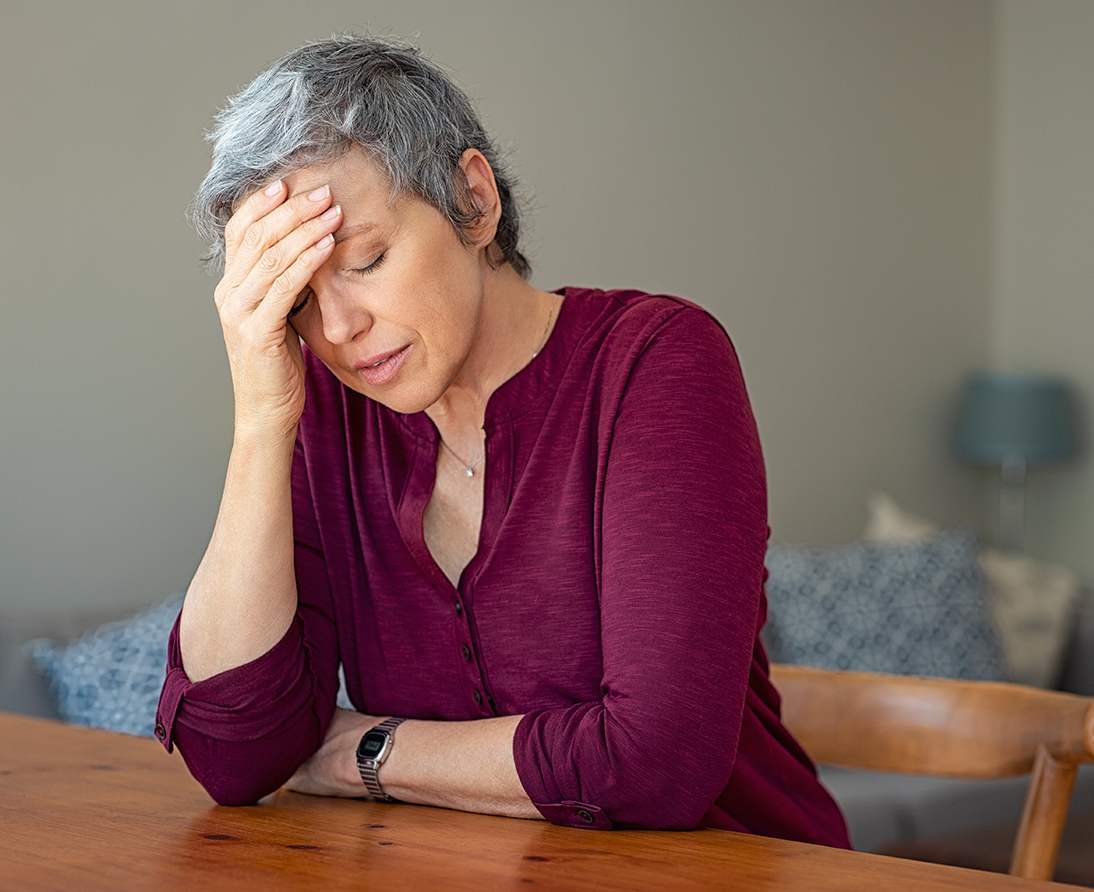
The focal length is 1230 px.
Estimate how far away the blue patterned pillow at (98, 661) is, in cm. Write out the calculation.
Edge pixels: (29, 653), (167, 653)
Physical size ≈ 24.5 cm
Apparent size = 167 - 29 = 138 px
Distance from the camera = focal length · physical size / apparent size = 1230 · 24.5 / 138 = 218.4 cm
